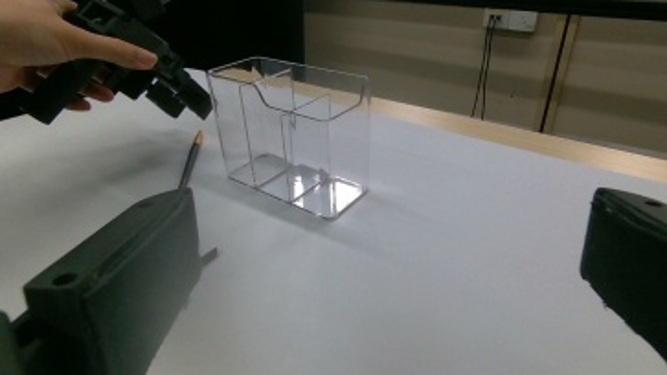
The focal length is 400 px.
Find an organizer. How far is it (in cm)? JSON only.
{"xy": [289, 135], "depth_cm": 29.5}
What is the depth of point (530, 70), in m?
1.41
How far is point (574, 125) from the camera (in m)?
1.44
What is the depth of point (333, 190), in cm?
30.4
